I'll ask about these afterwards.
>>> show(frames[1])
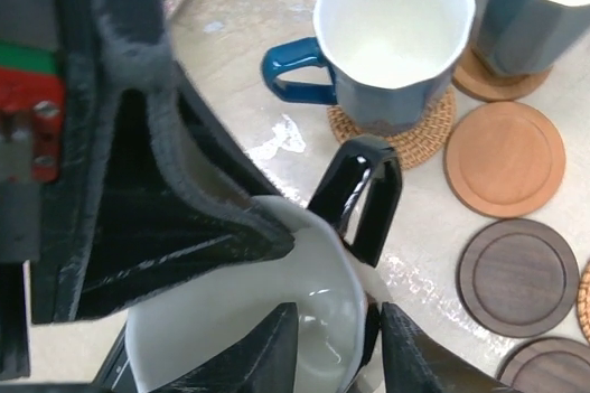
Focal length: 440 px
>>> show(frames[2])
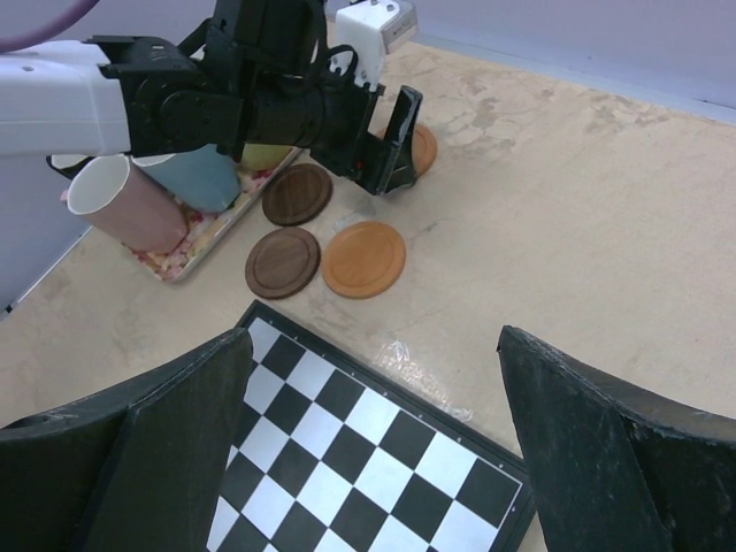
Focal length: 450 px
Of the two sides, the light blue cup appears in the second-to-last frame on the right.
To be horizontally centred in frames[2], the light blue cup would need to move right.
